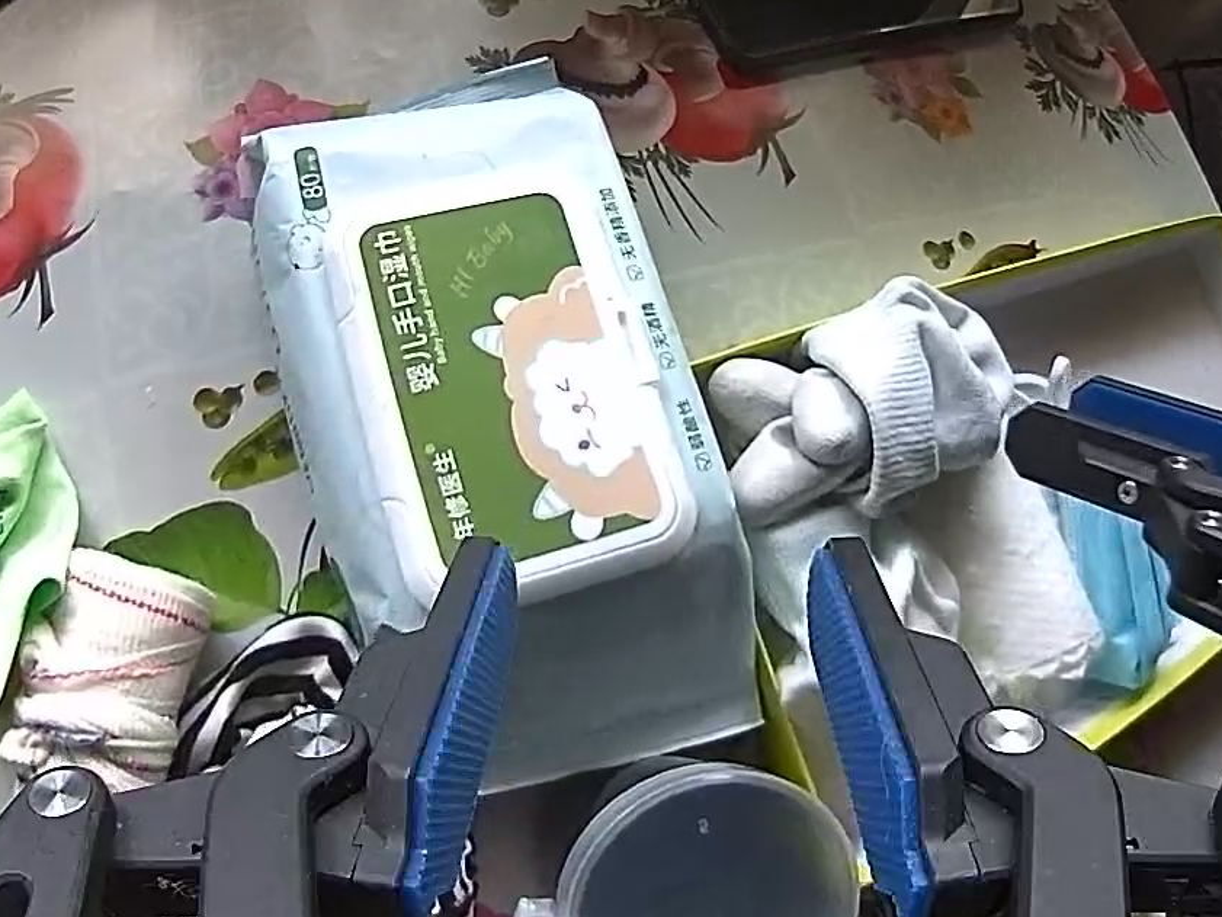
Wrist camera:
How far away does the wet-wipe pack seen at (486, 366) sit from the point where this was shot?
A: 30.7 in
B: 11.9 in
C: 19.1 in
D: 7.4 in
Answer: D: 7.4 in
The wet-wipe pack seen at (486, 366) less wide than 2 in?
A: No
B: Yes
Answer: A: No
